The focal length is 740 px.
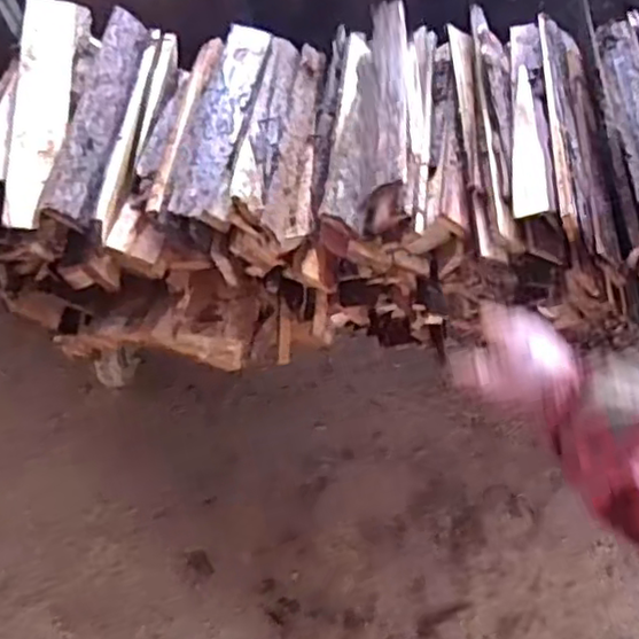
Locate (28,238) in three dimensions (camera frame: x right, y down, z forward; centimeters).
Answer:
(-39.8, -11.0, 110.3)

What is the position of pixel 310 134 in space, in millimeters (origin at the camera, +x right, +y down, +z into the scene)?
(-10, -306, 1267)

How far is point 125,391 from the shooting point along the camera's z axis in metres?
1.571

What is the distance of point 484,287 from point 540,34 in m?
0.481

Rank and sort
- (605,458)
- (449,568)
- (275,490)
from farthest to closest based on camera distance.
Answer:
(275,490) → (449,568) → (605,458)

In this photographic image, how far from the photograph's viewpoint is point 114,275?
116.4cm

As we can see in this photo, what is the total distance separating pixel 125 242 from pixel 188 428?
53.1 centimetres

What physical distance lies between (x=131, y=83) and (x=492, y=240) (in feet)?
2.165

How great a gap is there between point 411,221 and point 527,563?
29.17 inches

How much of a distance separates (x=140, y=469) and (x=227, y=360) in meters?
0.412

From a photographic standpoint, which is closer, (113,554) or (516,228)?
(516,228)

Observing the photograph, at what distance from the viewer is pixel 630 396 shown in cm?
46.2

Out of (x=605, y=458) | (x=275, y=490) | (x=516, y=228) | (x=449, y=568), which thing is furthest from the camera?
(x=275, y=490)

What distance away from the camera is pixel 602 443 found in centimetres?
45.5

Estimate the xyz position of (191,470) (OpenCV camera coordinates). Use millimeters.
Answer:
(-247, 302, 1503)

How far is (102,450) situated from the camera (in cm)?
151.6

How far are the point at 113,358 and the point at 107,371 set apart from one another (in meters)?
0.028

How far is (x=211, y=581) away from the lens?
1.362 meters

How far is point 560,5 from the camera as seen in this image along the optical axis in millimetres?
1838

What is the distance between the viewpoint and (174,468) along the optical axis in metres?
1.504

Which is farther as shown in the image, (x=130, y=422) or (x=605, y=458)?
(x=130, y=422)

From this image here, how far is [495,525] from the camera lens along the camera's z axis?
54.39 inches
